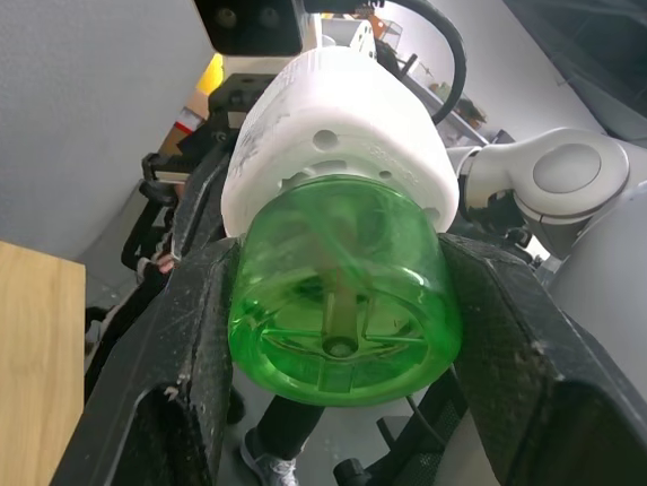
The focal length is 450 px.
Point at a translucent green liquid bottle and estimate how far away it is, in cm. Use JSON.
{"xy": [343, 313], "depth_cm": 8.9}
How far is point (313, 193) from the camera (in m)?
0.095
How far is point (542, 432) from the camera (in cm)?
6.2
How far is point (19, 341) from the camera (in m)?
0.381
